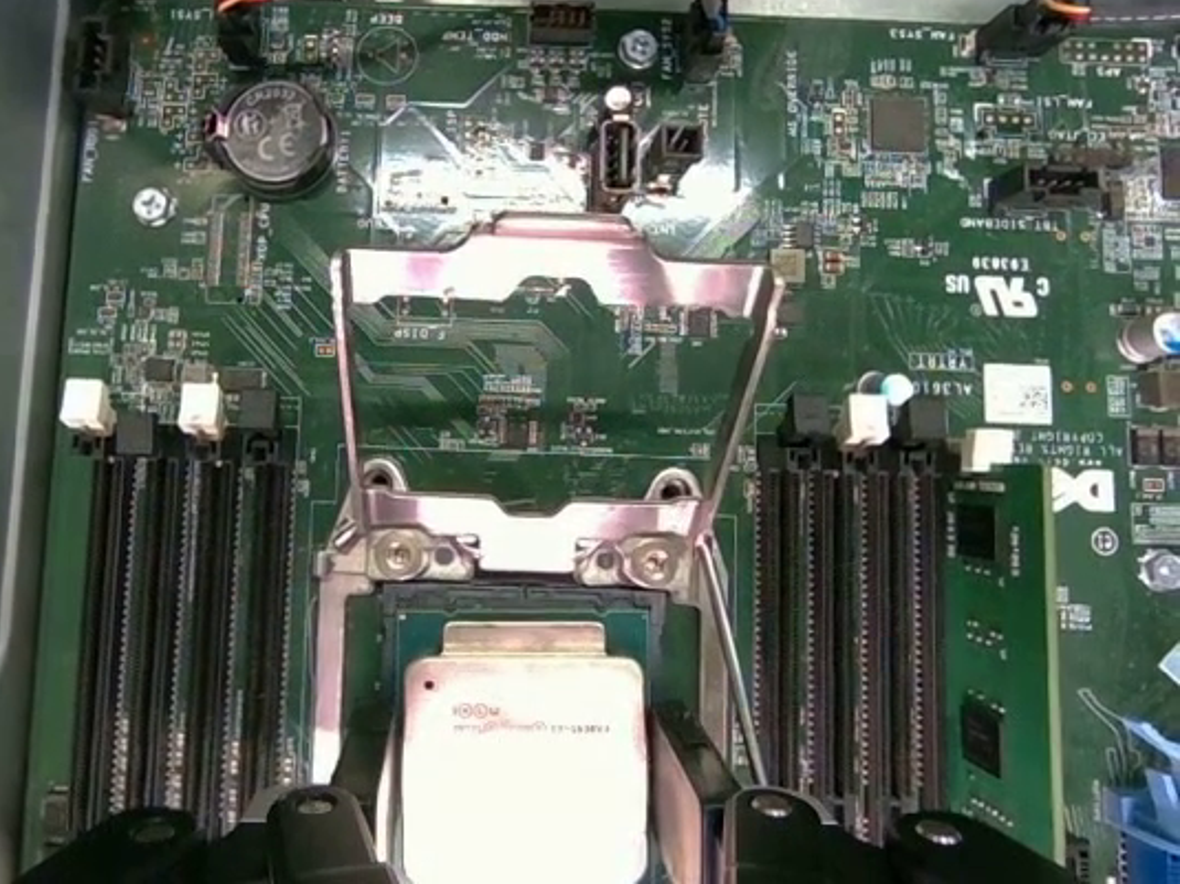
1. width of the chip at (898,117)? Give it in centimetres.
1 centimetre.
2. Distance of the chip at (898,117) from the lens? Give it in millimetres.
172 millimetres.
